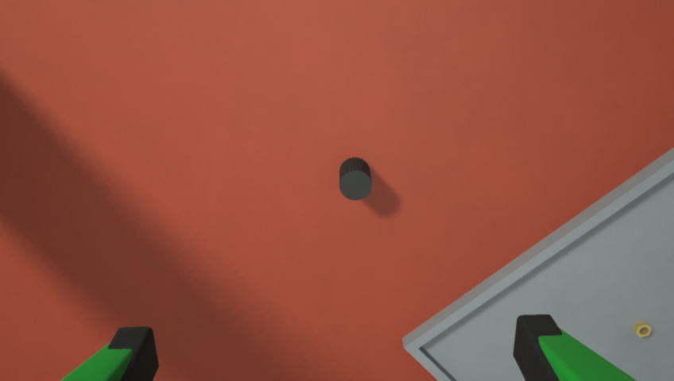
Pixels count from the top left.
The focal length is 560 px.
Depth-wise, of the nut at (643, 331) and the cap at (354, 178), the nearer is the cap.
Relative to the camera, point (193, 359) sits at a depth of 410 mm.
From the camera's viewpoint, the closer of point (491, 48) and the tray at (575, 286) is point (491, 48).
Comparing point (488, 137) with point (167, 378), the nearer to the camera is point (488, 137).
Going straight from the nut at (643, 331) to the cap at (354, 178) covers 241 mm.
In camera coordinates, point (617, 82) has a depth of 331 mm.
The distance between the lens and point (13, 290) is 387 mm.
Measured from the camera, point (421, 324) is 398 mm away.
